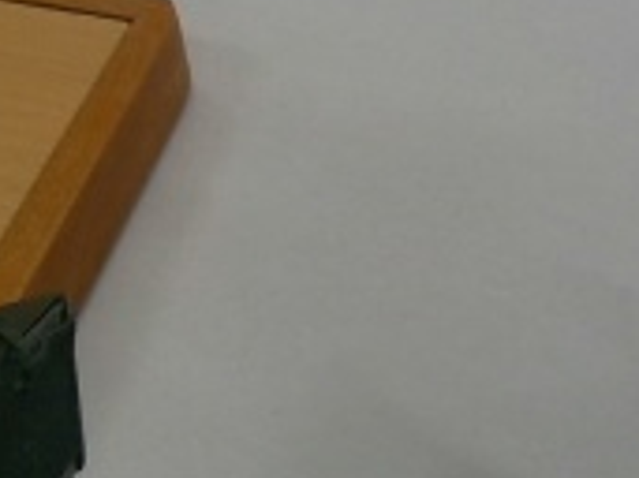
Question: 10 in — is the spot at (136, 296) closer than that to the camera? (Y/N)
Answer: Y

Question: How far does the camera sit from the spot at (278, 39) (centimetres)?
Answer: Estimated at 19.4 cm.

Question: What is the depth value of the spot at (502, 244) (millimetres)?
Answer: Roughly 159 mm from the viewpoint.

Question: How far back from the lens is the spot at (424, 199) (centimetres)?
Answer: 16.6 cm or so.

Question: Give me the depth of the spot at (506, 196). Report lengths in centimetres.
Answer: The spot at (506, 196) sits about 16.6 cm away.

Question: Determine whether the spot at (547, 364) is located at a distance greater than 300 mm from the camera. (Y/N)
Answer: N

